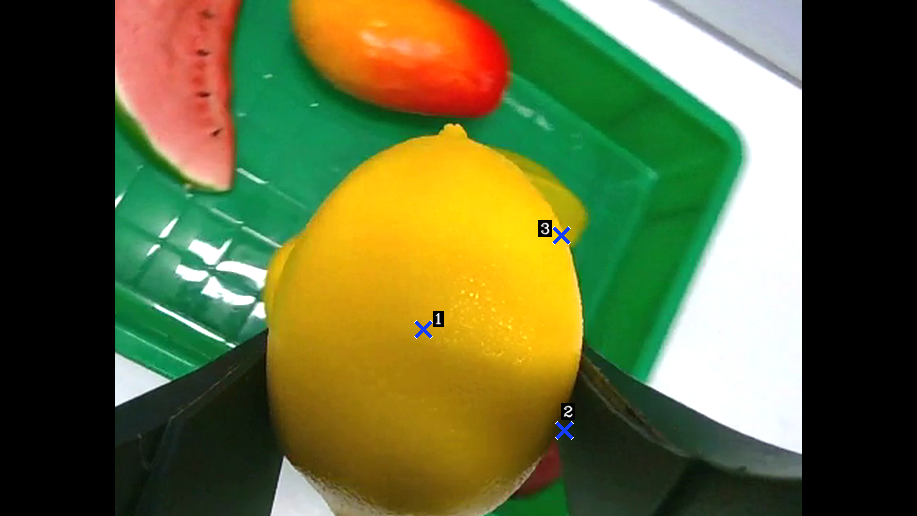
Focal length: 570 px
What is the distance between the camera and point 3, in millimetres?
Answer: I'd estimate 118 mm.
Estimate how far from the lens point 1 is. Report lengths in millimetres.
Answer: Point 1 sits about 99 mm away.
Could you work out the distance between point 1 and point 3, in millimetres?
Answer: approx 38 mm
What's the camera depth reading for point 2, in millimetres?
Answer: Looks like 124 mm.
